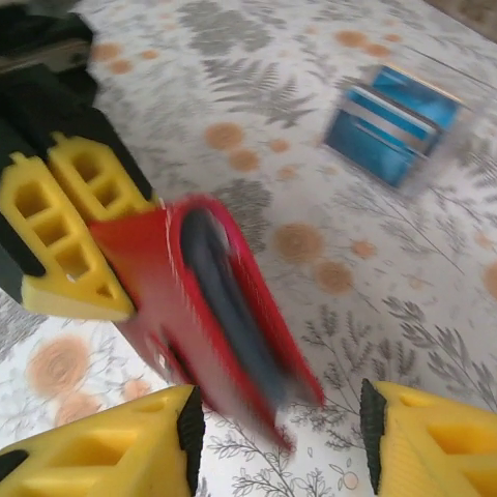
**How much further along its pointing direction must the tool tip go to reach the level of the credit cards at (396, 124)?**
approx. 28.5 cm

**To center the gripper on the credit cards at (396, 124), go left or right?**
right

